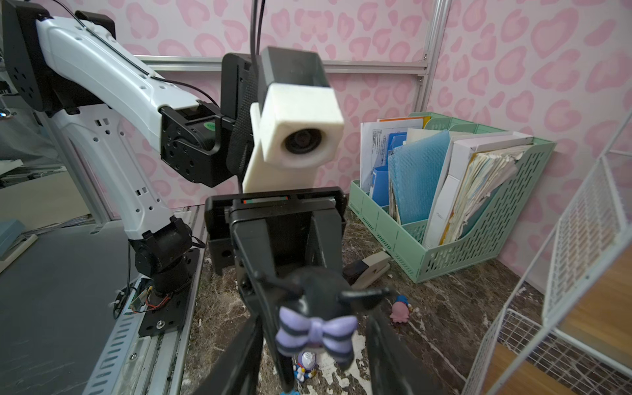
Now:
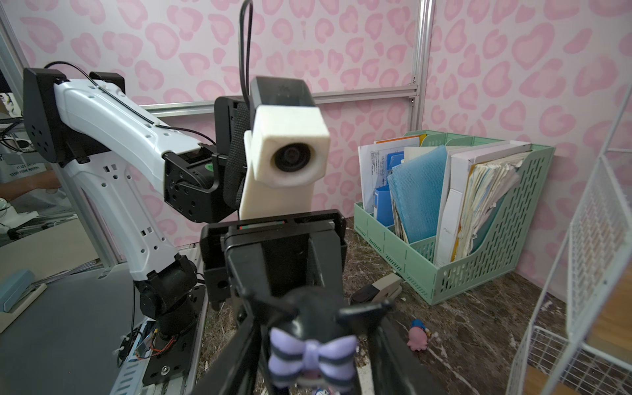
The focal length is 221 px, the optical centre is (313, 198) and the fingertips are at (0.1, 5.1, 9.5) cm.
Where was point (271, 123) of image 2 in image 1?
[284, 106]
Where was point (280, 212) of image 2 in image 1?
[283, 188]
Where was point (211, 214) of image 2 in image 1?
[210, 176]
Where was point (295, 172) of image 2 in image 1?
[304, 155]
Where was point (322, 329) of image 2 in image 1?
[325, 307]
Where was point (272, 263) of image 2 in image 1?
[275, 238]
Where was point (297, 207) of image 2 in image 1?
[301, 184]
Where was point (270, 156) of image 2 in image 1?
[281, 140]
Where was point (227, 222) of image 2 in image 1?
[231, 195]
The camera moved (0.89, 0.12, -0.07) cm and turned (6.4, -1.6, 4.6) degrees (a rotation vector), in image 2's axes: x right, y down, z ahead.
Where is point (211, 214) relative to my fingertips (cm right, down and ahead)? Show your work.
Match in image 1: (210, 176)
Lens distortion: small
Corrected for the turn = (210, 176) rotated by (-6.4, 1.6, -4.6) degrees = (217, 209)
Disparity in x = 217 - 211 = 6 px, too small to triangulate
Estimated depth ≈ 22.4 cm
Right of the camera = (x - centre x) × depth / focal length = (211 - 313) × 22.4 / 221 = -10.3 cm
Down from the camera = (y - centre y) × depth / focal length = (214 - 198) × 22.4 / 221 = 1.6 cm
From the fingertips = (right, down, depth) - fingertips = (-10.3, 1.6, 22.4) - (0.1, 5.1, 9.5) = (-10.4, -3.5, 12.9) cm
If I closed now, would that point be between the fingertips? no
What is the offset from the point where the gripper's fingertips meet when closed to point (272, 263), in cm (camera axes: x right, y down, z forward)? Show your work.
Match in image 1: (275, 238)
Lens distortion: small
Corrected for the turn = (275, 238) rotated by (-6.4, 1.6, -4.6) degrees = (285, 267)
Disparity in x = 285 - 272 = 13 px
Pixels from centre = 285 - 313 = -28 px
Depth = (focal length × move right - pixels from centre × move ahead) / disparity = (221 × 0.89 - (-28) × (-0.07)) / 13 = (196.69 - 1.96) / 13 = 194.73 / 13 = 15.0 cm
Right of the camera ≈ -2.8 cm
Down from the camera ≈ 4.1 cm
From the fingertips = (right, down, depth) - fingertips = (-2.8, 4.1, 15.0) - (0.1, 5.1, 9.5) = (-2.9, -1.0, 5.5) cm
If I closed now, would that point be between the fingertips? no
